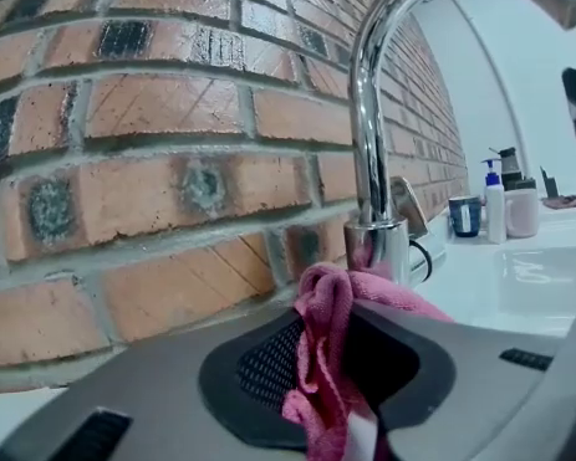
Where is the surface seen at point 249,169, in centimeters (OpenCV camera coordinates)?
(-3.0, -4.6, 14.0)

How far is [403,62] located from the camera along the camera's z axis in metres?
0.34

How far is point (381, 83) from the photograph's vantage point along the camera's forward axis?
25.6 cm

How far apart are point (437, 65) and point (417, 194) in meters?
1.41

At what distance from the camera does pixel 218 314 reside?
0.423 feet

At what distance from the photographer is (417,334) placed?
0.198 feet

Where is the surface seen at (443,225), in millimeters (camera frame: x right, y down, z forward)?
(352, -4, 340)

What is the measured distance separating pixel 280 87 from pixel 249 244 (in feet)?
0.48

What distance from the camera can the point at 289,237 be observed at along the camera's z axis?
160mm

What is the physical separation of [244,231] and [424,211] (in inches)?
15.18

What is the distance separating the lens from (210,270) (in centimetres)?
12.7

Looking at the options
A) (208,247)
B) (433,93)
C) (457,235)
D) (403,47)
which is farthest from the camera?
(433,93)

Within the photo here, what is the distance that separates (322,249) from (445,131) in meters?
0.86

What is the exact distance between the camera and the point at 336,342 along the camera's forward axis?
0.319ft

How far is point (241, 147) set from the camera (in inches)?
5.34

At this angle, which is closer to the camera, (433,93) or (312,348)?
(312,348)

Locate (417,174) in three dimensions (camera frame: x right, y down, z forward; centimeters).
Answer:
(26.9, -11.6, 32.3)

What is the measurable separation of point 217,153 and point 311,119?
10.4 cm

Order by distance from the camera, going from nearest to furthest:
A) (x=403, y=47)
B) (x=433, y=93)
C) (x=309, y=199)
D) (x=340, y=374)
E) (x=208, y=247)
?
(x=340, y=374)
(x=208, y=247)
(x=309, y=199)
(x=403, y=47)
(x=433, y=93)

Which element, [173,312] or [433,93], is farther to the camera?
[433,93]

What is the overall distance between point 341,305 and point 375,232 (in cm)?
4.7

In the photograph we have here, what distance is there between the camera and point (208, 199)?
4.93 inches

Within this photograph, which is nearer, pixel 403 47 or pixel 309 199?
pixel 309 199
